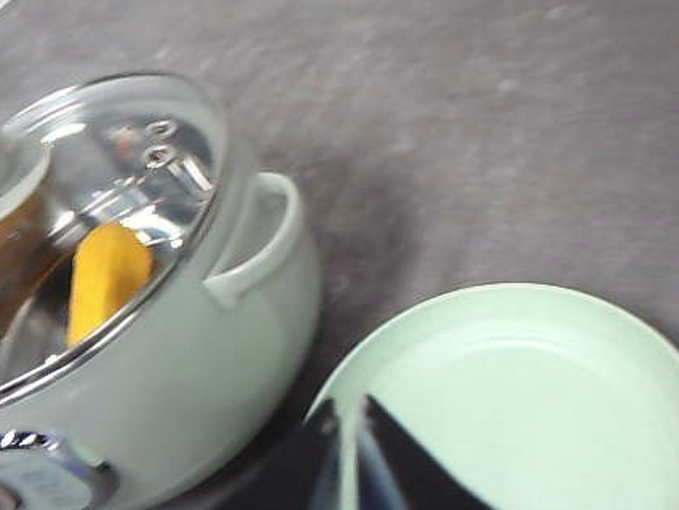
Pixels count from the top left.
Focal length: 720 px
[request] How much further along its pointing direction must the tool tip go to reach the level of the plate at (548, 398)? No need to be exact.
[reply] 0.20 m
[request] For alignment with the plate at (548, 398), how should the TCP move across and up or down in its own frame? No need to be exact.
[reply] right by 0.10 m, down by 0.12 m
